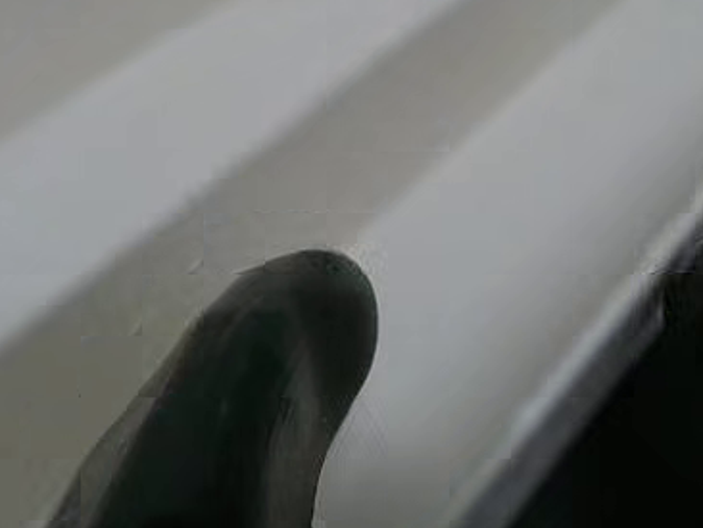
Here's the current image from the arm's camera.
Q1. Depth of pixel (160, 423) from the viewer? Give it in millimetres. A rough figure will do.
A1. 65 mm

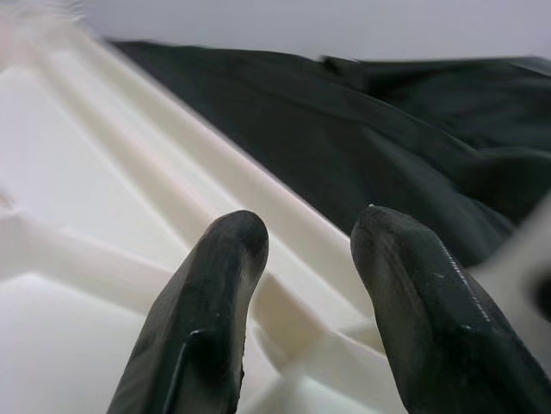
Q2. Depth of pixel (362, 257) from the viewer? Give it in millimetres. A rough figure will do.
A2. 90 mm

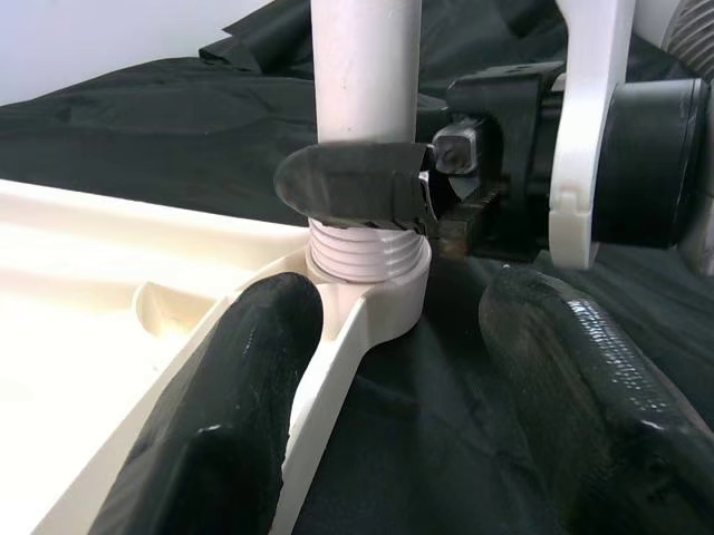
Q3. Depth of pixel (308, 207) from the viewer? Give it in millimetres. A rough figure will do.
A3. 170 mm

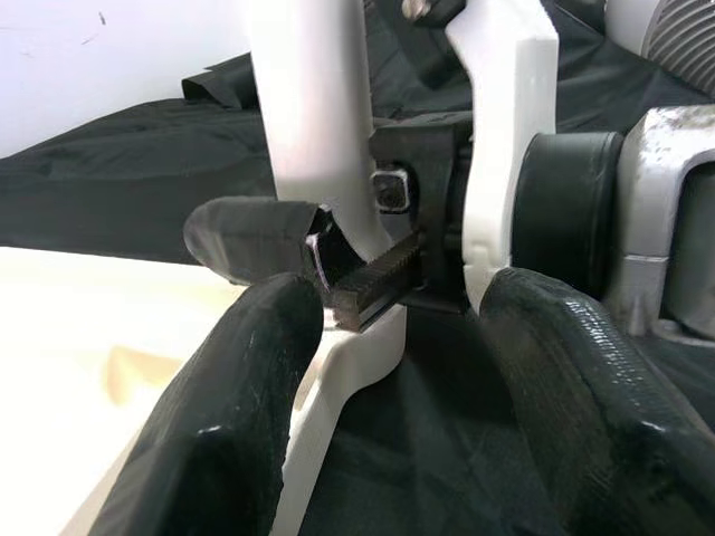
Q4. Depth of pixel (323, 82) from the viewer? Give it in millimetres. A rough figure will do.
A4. 137 mm

